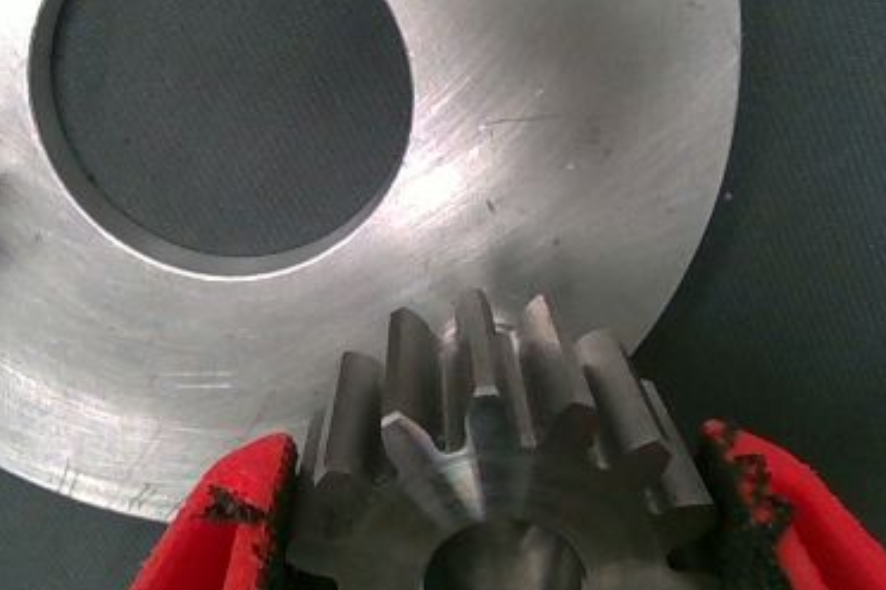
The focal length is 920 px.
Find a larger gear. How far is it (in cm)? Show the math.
Pixel: (501, 486)
Opposite edges: (301, 510), (693, 539)
Size in the image = sqrt((693 - 301)**2 + (539 - 510)**2) = 393 px
Actual size ~ 3.6 cm
Distance = focal length * actual size / size in the image = 920 * 3.6 / 393 = 8.4 cm
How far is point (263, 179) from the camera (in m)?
0.128
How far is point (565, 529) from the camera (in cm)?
8.2
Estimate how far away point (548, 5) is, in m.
0.117
